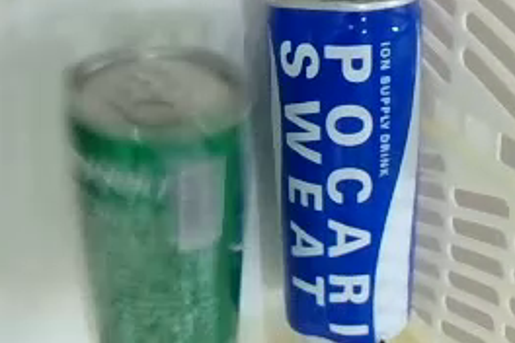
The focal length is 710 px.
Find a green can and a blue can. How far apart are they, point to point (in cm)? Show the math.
Green can: at (157, 115), depth: about 19.8 cm
Blue can: at (344, 30), depth: about 20.6 cm
Offset in the image plane: about 6.3 cm
Depth offset = 20.6 - 19.8 = 0.8 cm
Straight-line distance = sqrt(offset in the image plane^2 + depth offset^2) = sqrt(6.3^2 + 0.8^2) = 6.4 cm
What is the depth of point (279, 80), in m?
0.226
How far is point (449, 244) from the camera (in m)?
0.248
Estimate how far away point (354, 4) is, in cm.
20.4
